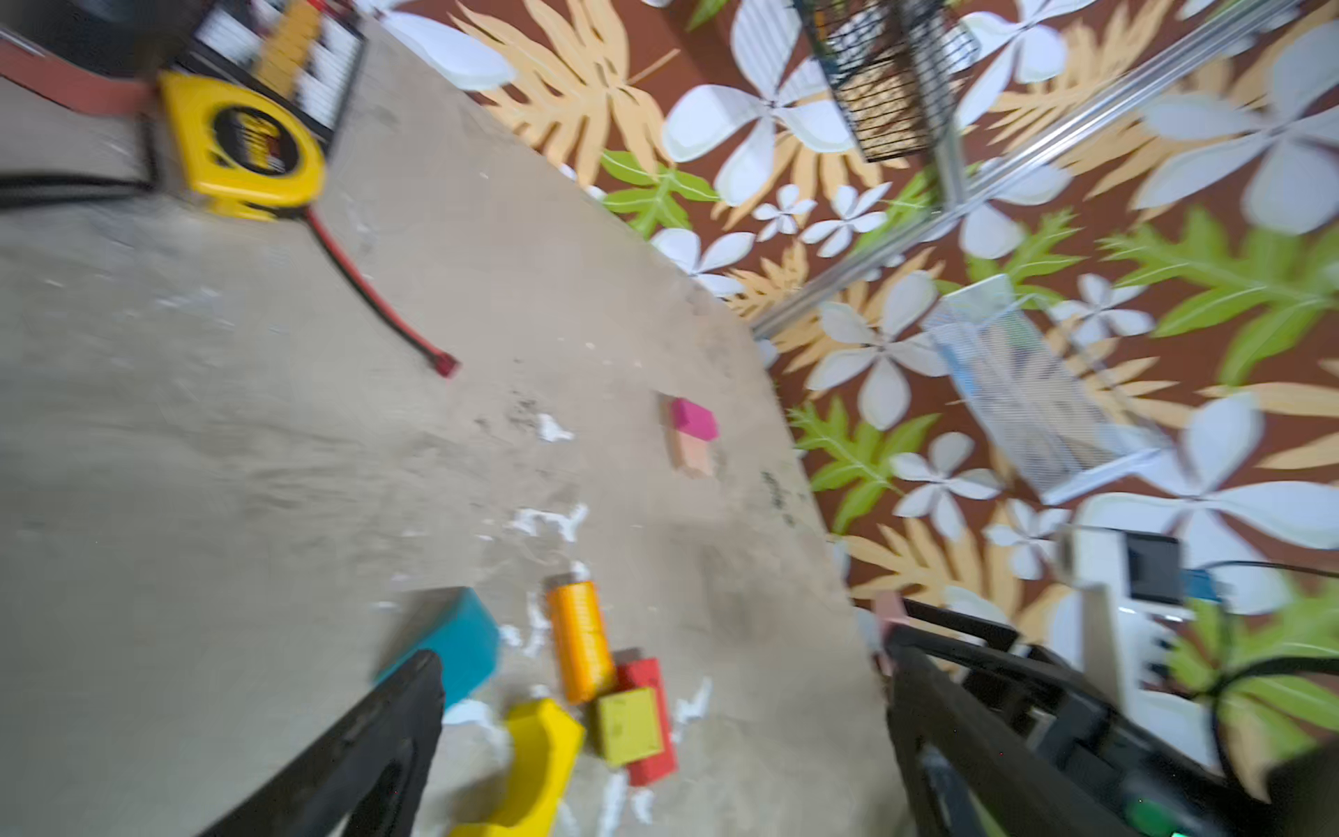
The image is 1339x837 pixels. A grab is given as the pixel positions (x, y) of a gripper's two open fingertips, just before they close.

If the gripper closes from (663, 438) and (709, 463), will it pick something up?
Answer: Yes

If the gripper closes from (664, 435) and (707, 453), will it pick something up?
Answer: Yes

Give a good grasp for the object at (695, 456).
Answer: [[658, 400], [693, 484]]

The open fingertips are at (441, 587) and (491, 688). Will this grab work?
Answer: Yes

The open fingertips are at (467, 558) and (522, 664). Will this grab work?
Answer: No

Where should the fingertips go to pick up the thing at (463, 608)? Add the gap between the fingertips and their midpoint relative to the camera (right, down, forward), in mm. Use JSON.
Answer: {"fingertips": [[428, 595], [494, 684]], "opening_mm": 52, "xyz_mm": [-98, 102, 225]}

